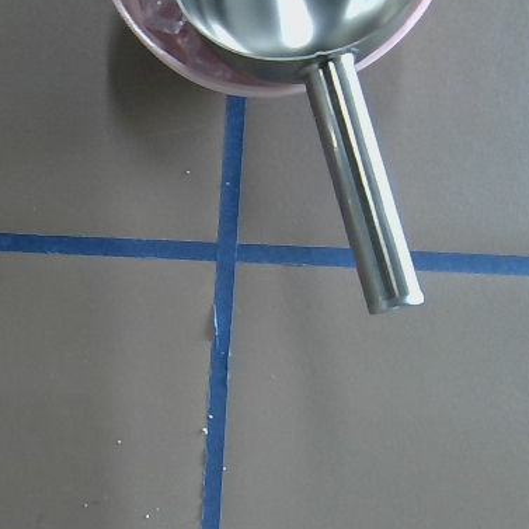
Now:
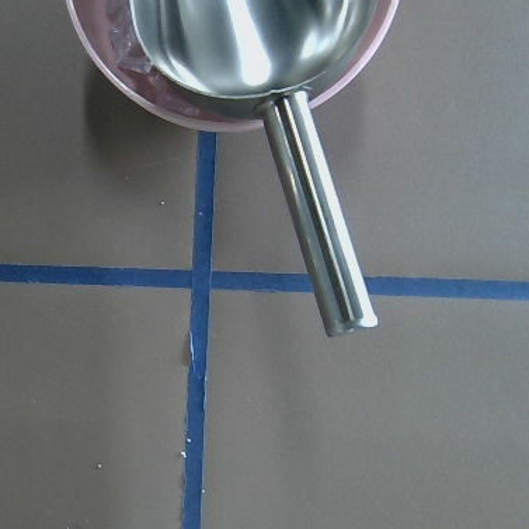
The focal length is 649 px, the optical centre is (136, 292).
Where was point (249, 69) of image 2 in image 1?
[289, 29]
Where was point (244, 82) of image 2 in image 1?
[284, 43]
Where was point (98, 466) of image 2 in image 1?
[118, 442]
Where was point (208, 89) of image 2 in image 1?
[246, 49]
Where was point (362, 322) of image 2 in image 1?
[408, 299]
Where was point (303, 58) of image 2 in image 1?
[348, 18]
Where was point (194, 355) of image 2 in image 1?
[217, 330]
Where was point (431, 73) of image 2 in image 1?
[472, 38]
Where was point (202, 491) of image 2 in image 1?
[224, 469]
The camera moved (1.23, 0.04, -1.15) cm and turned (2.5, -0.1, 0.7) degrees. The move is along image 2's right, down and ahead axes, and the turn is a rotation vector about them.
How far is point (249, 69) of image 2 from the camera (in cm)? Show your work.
Match in image 1: (289, 29)
Lens distortion: small
Without the rotation = (289, 29) rotated by (-2.5, 0.1, -0.7) degrees = (285, 60)
Parallax in x = 285 - 249 = 36 px
Pixels from centre = 285 - 136 = 149 px
Depth = (focal length * move right - pixels from centre * move ahead) / parallax = (649 * 1.23 - 149 * (-1.15)) / 36 = (798.27 - (-171.35)) / 36 = 969.62 / 36 = 26.9 cm
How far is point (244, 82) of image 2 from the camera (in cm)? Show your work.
Match in image 1: (284, 43)
Lens distortion: small
Without the rotation = (284, 43) rotated by (-2.5, 0.1, -0.7) degrees = (280, 73)
Parallax in x = 280 - 244 = 36 px
Pixels from centre = 280 - 136 = 144 px
Depth = (focal length * move right - pixels from centre * move ahead) / parallax = (649 * 1.23 - 144 * (-1.15)) / 36 = (798.27 - (-165.6)) / 36 = 963.87 / 36 = 26.8 cm
